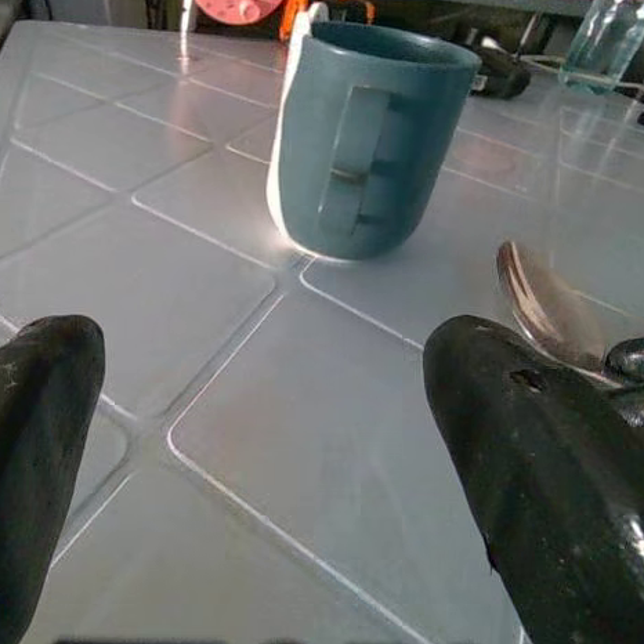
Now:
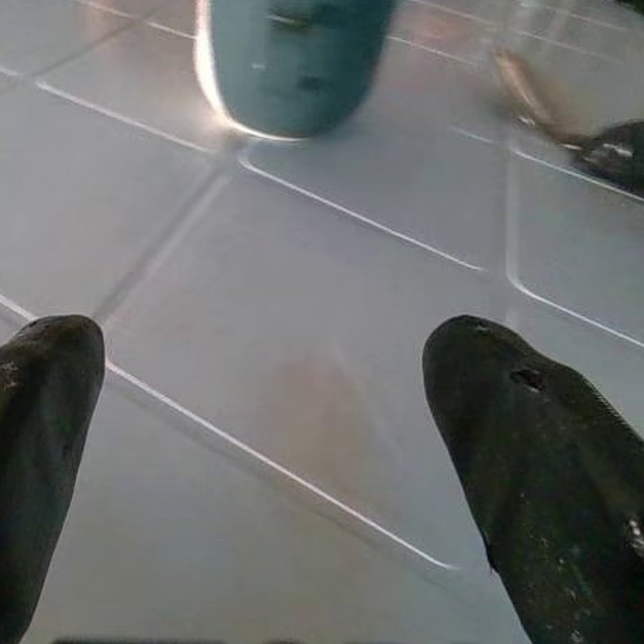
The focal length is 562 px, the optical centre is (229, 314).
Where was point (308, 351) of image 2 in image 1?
[345, 456]
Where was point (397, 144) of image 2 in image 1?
[440, 270]
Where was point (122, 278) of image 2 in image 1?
[190, 377]
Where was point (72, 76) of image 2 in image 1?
[159, 194]
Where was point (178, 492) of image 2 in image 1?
[225, 569]
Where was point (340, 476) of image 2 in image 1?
[365, 570]
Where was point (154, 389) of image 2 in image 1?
[210, 476]
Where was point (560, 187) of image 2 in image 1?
[593, 319]
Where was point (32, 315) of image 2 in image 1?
[115, 404]
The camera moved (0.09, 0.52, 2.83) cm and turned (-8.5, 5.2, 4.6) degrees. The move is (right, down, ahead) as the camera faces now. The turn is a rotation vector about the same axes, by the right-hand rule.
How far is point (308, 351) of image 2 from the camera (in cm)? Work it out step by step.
Match in image 1: (345, 456)
Lens distortion: small
Without the rotation = (345, 456) rotated by (8.5, -5.2, -4.6) degrees = (298, 361)
Parallax in x = 298 − 308 = -10 px
Pixels from centre = 298 − 229 = 69 px
Depth = (focal length × move right − pixels from centre × move ahead) ÷ parallax = (562 × 0.09 − 69 × 2.83) ÷ (-10) = (50.58 − 195.27) ÷ (-10) = -144.69 ÷ (-10) = 14.5 cm
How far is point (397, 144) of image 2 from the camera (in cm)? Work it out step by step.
Match in image 1: (440, 270)
Lens distortion: small
Without the rotation = (440, 270) rotated by (8.5, -5.2, -4.6) degrees = (380, 172)
Parallax in y = 172 − 144 = 28 px
Pixels from centre = 172 − 314 = -142 px
Depth = (focal length × move down − pixels from centre × move ahead) ÷ parallax = (562 × 0.52 − (-142) × 2.83) ÷ 28 = (292.24 − (-401.86)) ÷ 28 = 694.1 ÷ 28 = 24.8 cm
